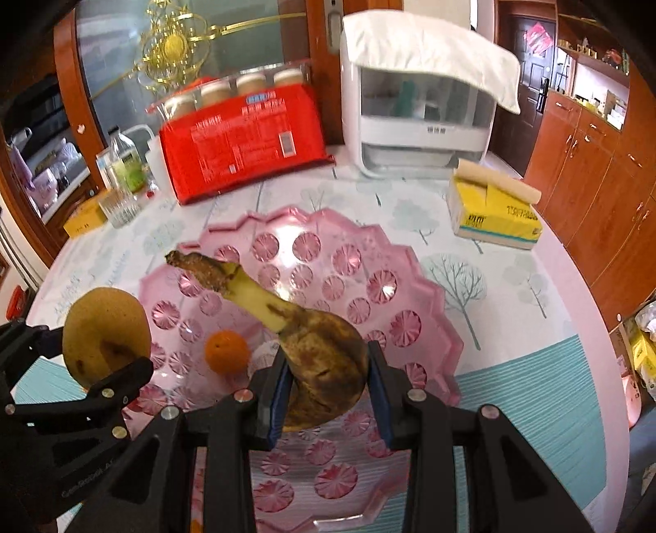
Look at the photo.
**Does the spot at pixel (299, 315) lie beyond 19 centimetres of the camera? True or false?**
false

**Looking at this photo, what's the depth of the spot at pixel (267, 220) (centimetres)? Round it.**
24 centimetres

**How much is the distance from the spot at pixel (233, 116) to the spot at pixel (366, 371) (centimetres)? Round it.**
41 centimetres

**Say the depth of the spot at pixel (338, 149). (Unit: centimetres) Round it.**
49 centimetres

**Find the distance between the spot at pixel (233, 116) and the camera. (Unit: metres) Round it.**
0.32 metres

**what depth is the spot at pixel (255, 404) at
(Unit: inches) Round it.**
3 inches

